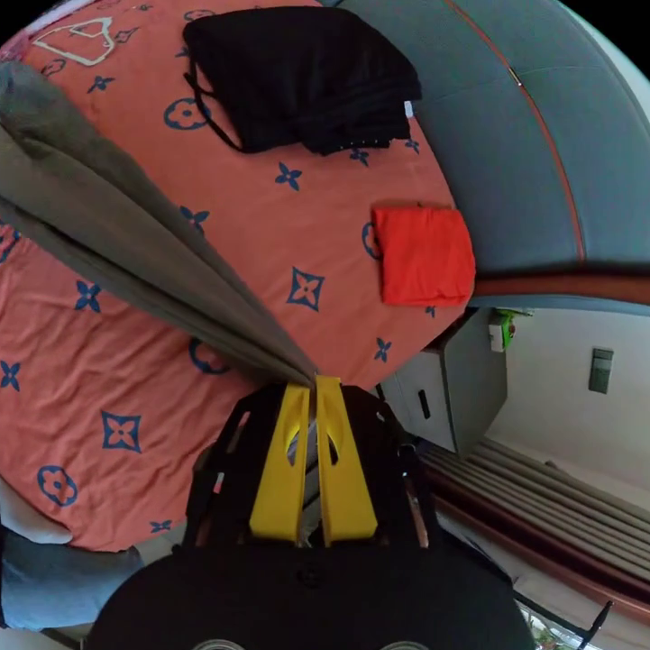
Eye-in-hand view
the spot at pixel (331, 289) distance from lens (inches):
18.2
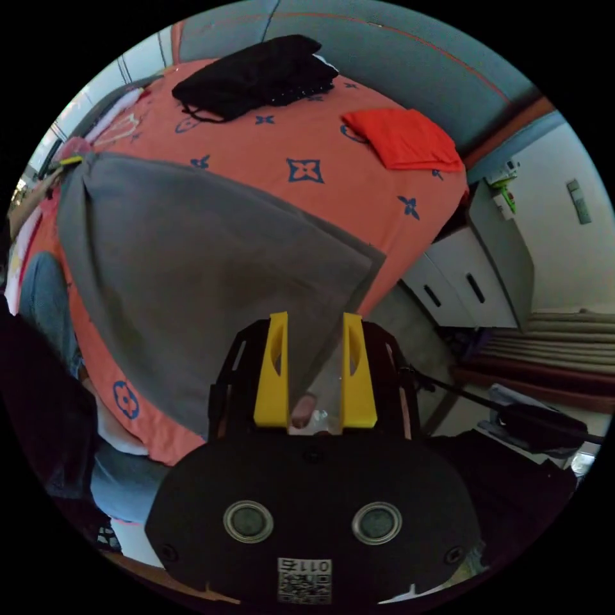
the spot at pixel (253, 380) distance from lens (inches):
2.9
